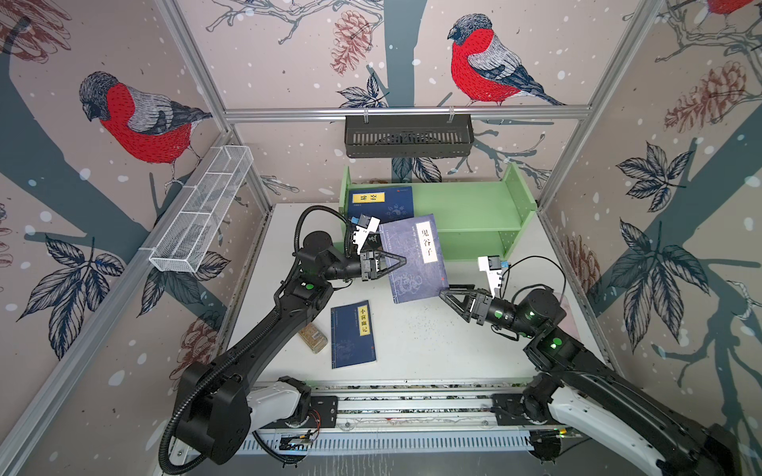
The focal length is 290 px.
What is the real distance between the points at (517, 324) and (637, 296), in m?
0.451
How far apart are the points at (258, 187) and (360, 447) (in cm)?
96.1
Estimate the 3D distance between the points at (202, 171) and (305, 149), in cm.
35.9
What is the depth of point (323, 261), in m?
0.582
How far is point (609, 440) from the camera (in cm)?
53.0
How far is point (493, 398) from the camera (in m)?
0.758
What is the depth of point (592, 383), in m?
0.499
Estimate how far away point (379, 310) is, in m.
0.911
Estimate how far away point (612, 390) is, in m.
0.486
